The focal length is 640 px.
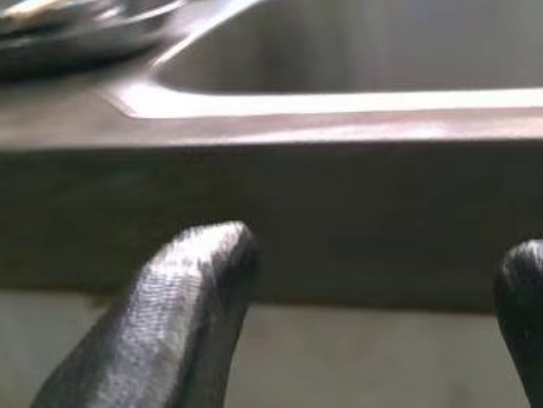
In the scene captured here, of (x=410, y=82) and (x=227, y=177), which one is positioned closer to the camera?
(x=227, y=177)

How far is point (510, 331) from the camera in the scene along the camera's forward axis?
3.87 inches

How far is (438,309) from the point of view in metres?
0.29

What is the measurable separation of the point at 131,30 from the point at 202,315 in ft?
1.31

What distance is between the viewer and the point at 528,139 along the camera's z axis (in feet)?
0.76

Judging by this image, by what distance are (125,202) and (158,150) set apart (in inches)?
1.37

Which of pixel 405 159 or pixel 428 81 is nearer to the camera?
pixel 405 159

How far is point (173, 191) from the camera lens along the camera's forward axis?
293mm

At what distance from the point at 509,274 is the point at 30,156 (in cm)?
25.9

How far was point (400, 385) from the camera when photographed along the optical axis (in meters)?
0.34

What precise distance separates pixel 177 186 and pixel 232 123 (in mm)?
37

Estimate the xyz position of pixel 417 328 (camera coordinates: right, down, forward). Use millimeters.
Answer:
(72, 61, 312)

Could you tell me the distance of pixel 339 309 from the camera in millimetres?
321

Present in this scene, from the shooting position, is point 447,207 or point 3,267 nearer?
point 447,207

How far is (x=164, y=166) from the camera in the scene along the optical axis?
288mm

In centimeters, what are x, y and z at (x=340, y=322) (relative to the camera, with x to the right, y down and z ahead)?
(3.5, 6.0, 32.5)

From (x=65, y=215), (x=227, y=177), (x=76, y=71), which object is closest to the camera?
(x=227, y=177)

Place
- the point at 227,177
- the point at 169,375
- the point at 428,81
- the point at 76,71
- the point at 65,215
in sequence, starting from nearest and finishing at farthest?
the point at 169,375, the point at 227,177, the point at 65,215, the point at 76,71, the point at 428,81

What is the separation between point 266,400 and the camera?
14.57 inches

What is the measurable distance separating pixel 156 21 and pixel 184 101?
0.15 meters

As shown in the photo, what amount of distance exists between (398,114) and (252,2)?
1.281ft

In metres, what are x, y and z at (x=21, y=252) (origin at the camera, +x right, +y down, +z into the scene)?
(-0.127, 0.025, 0.341)

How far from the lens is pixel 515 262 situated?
0.10m
